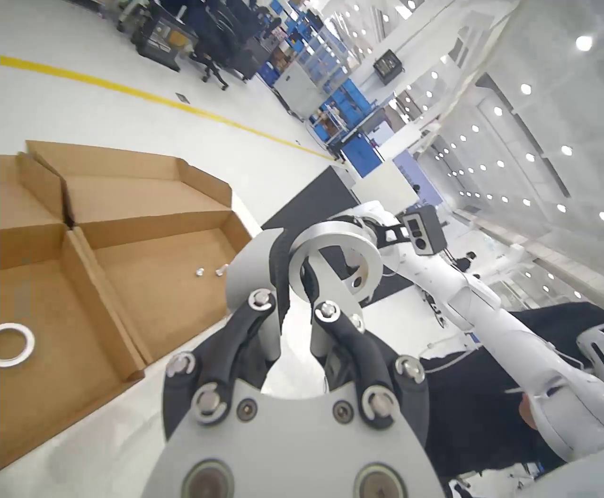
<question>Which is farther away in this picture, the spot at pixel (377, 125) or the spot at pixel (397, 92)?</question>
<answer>spot at pixel (377, 125)</answer>
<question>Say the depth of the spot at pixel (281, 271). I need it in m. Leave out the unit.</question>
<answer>0.12</answer>
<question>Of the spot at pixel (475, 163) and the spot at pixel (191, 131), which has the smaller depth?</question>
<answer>spot at pixel (191, 131)</answer>
